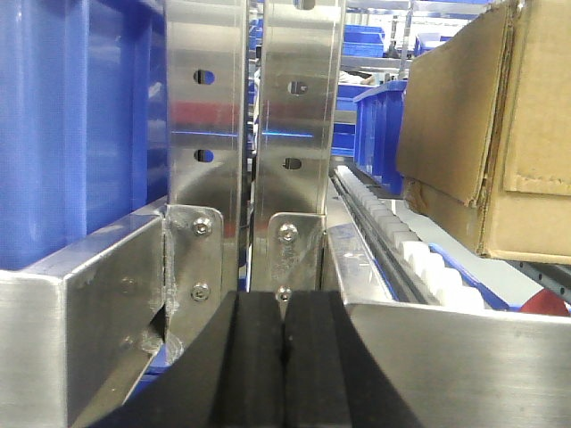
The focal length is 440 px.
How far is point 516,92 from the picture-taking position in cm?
30.5

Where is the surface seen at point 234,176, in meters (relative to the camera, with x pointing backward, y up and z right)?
(-0.282, 0.012, -0.026)

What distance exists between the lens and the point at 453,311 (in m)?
0.15

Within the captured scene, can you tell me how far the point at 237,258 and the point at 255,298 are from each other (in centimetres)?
20.5

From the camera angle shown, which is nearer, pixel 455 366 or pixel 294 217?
pixel 455 366

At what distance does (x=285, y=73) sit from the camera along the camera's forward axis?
0.869 feet

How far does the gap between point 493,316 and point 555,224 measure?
210 millimetres

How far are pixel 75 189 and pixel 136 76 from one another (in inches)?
4.18

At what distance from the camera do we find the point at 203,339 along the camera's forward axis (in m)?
0.09

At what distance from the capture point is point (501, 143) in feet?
1.04

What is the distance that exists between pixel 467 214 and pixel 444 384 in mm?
240

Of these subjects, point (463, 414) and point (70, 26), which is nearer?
point (463, 414)

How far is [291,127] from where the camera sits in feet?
0.90

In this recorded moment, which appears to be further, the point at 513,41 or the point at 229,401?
the point at 513,41

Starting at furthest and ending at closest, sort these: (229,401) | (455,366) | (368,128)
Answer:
1. (368,128)
2. (455,366)
3. (229,401)

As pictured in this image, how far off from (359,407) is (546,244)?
1.039 feet

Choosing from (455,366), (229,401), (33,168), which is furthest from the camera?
(33,168)

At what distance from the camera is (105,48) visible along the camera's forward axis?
0.26 metres

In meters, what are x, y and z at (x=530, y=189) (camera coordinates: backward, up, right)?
(-0.312, 0.004, 0.178)

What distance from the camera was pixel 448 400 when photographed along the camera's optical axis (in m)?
0.16

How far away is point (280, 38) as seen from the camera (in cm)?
25.7

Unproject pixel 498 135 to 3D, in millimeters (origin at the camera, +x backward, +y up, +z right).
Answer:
(-319, 43, 159)

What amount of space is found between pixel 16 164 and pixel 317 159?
165 mm
